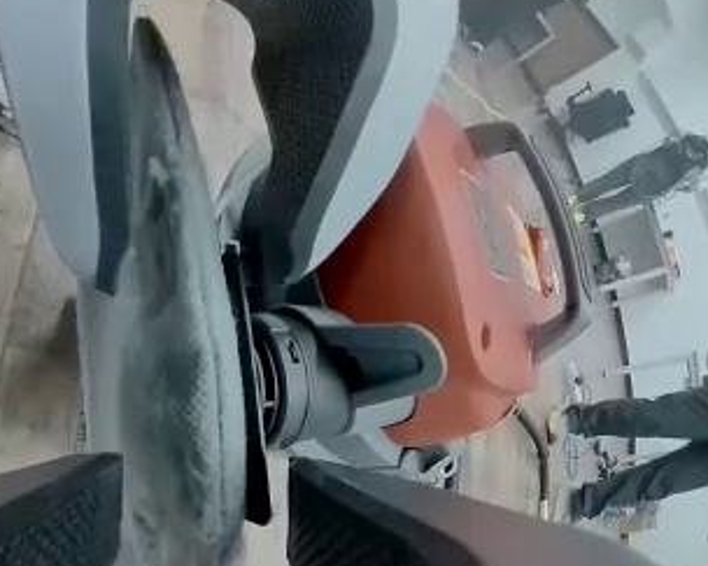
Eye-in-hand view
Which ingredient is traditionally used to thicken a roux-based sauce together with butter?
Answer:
Wheat flour
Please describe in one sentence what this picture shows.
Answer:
A sideways view from a gripper shows a greyish, bag-like item beside a black cylindrical fitting and a reddish-orange machine with a dark handle, with people standing in a room in the background.
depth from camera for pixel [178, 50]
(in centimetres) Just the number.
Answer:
65.7
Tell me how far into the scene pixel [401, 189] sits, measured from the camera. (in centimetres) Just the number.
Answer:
16.9
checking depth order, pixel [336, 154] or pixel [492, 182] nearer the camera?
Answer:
pixel [336, 154]
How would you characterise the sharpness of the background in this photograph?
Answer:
The background is somewhat blurry and lacks fine detail.
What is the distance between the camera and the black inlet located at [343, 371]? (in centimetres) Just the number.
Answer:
15.4
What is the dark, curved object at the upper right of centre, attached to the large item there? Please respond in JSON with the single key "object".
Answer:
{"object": "carrying handle"}
